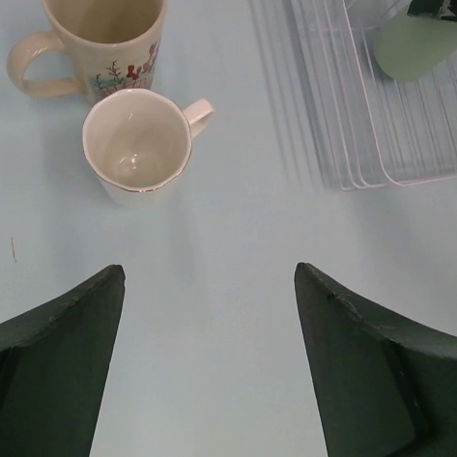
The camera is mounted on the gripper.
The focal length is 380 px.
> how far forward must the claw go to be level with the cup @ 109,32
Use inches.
11.7in
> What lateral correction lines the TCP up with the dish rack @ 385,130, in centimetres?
Right 21.6cm
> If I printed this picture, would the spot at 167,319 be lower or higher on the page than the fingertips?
Lower
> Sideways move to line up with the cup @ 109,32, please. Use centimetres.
Left 9.8cm
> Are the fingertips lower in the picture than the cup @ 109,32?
Yes
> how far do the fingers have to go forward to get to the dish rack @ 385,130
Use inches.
12.0in
